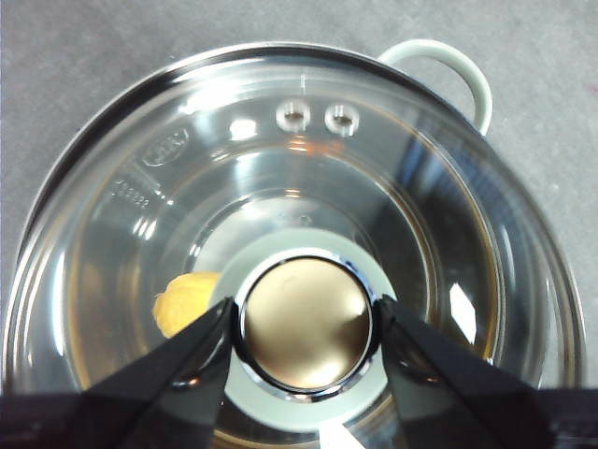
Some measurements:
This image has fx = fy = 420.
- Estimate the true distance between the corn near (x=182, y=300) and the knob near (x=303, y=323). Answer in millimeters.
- 143 mm
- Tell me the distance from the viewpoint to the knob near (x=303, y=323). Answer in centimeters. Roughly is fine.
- 12 cm
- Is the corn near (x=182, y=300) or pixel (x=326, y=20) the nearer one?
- the corn near (x=182, y=300)
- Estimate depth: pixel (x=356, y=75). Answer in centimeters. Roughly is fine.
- 21 cm
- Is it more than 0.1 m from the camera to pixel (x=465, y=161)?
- yes
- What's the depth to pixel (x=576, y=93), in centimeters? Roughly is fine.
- 37 cm
